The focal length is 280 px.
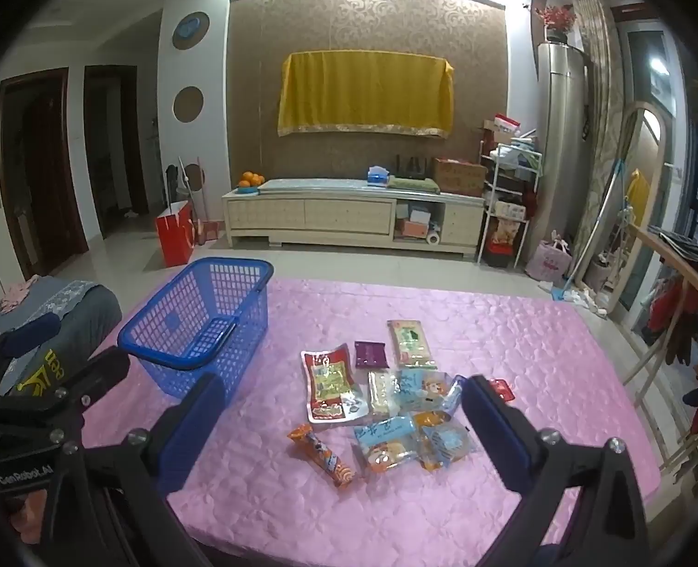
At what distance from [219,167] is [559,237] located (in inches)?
100.69

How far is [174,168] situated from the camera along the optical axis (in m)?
1.802

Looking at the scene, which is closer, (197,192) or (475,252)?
(475,252)

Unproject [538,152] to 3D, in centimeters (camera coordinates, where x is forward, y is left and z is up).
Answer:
(140.7, -124.4, 87.3)

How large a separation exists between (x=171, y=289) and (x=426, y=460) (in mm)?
480

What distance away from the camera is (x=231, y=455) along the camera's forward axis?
11.75 inches

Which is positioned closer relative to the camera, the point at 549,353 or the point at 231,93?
the point at 549,353

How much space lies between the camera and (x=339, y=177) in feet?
6.456

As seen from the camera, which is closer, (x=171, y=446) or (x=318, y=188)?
(x=171, y=446)

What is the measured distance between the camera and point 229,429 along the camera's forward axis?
0.334m

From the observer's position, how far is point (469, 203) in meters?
1.627

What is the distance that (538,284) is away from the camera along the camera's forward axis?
62.28 inches

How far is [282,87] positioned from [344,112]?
463 mm

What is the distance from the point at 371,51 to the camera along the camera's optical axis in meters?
1.410

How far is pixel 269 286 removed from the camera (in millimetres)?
656

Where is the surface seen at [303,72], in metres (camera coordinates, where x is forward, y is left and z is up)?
(1.499, 0.298, 1.430)

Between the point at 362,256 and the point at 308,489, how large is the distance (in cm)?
158.7
